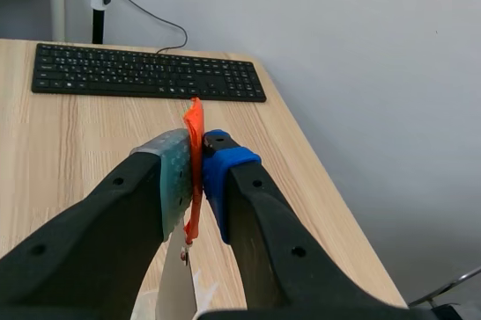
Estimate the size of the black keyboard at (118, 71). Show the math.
Physical size: about 40.5 cm
Edge pixels: (34, 68), (258, 77)
Size in the image = sqrt((258 - 34)^2 + (77 - 68)^2) = 224 px
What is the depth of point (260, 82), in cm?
70.7
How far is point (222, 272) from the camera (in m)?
0.42
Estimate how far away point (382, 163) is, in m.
0.82
